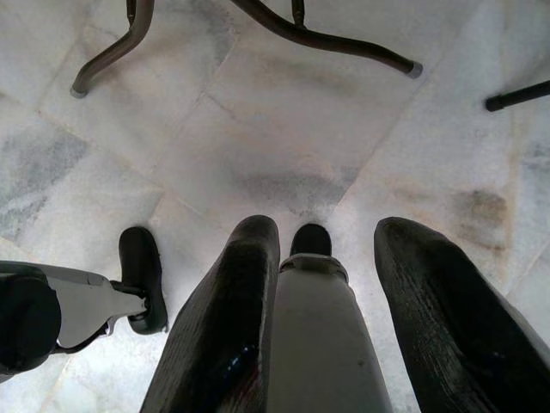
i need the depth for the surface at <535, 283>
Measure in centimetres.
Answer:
Maybe 60.6 cm.
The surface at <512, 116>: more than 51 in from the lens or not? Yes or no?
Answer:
No
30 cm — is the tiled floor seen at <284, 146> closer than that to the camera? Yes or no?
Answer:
No
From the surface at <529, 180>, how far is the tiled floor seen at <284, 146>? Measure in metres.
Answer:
Best guess: 0.436 m.
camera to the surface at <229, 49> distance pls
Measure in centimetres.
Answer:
Depth: 63.7 cm.
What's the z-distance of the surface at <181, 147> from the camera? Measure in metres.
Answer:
The depth is 0.649 m.
